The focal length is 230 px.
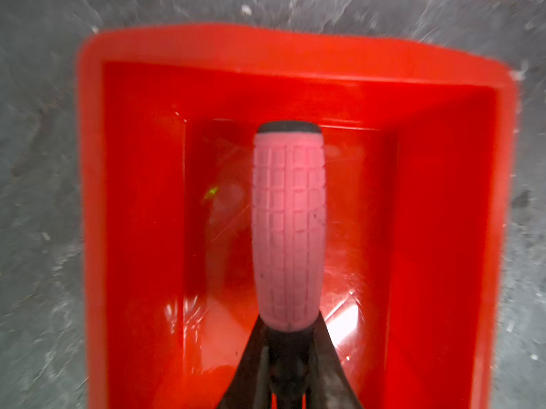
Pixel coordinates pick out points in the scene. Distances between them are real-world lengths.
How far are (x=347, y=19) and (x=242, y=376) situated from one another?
155 millimetres

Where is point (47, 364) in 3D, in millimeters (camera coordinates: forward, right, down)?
(142, -125, 83)

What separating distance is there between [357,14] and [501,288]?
17.1 centimetres

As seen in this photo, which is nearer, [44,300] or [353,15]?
[353,15]

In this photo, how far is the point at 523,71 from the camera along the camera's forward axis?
0.117 m

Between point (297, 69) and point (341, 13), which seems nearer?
point (297, 69)

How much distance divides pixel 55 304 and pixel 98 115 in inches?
4.70

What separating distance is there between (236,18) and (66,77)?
9.3 centimetres

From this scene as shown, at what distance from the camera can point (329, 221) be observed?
12.5cm

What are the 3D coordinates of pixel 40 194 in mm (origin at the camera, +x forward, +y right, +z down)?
(132, -123, -6)

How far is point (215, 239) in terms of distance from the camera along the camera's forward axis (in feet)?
0.421

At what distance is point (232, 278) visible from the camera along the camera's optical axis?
13.0cm

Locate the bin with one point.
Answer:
[441, 212]

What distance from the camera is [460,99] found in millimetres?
75

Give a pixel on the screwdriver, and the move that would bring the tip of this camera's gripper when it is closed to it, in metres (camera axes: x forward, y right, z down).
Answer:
(288, 226), offset (-0.036, -0.002, -0.042)

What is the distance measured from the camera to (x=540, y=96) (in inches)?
4.64

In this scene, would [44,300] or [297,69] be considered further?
[44,300]

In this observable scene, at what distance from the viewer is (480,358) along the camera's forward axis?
0.237 feet

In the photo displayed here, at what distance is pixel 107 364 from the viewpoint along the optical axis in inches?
3.43
